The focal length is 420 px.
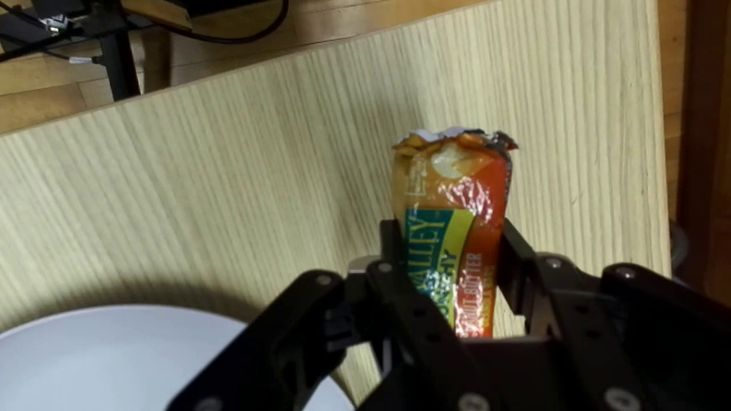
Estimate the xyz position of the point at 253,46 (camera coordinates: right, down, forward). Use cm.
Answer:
(-24.6, -32.7, 88.3)

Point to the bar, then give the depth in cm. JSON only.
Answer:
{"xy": [450, 228], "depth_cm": 14.6}

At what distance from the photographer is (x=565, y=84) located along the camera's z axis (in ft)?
0.75

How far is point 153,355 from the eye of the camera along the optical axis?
0.766ft

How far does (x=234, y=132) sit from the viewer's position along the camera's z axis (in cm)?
21.1

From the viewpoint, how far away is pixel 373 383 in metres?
0.26

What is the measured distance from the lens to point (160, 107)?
203mm

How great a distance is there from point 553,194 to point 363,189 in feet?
0.37

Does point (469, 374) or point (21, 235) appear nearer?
point (469, 374)

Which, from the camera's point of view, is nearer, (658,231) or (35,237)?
(35,237)

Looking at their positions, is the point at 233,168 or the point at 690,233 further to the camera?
the point at 690,233

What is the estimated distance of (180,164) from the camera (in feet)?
0.69

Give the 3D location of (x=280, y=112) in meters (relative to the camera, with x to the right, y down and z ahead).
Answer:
(-0.045, -0.045, 0.212)

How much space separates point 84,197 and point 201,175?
58 mm

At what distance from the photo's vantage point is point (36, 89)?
837mm

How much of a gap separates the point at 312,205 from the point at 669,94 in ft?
3.68

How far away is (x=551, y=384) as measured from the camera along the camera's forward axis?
0.08m

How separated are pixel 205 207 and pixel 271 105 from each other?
0.06 metres
